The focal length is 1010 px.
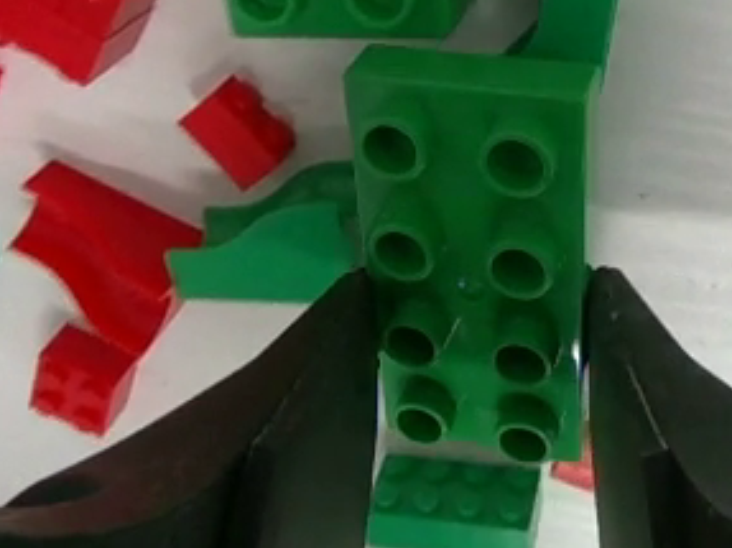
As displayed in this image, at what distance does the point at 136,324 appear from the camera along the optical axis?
18.4 centimetres

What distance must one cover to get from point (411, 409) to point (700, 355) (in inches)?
2.12

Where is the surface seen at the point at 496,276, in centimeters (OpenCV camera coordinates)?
(1.7, 0.0, 13.2)

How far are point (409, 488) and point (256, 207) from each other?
63mm

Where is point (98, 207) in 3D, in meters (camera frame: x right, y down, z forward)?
(-0.046, -0.012, 0.185)

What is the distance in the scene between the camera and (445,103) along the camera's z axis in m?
0.124

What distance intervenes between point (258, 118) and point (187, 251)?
0.025 meters

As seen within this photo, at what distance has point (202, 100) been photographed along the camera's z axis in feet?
0.540

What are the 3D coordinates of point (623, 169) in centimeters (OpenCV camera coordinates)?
(4.1, -1.6, 15.7)

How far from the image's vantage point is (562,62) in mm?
124

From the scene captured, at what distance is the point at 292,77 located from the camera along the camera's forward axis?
6.51 inches

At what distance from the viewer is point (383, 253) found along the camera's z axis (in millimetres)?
138

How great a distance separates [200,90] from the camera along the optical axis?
0.565 feet

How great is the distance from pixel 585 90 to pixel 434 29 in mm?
23

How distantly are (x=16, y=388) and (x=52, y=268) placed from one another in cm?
5.0

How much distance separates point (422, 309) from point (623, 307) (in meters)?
0.031

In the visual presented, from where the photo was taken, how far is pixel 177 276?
0.576 ft

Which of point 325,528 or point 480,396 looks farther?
point 480,396

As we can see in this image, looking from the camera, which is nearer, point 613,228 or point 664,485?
point 664,485

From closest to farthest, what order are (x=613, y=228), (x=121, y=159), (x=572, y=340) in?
(x=572, y=340) → (x=613, y=228) → (x=121, y=159)

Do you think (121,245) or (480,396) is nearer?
(480,396)

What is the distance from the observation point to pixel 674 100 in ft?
0.484

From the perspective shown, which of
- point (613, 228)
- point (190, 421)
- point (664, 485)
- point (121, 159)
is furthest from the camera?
point (121, 159)
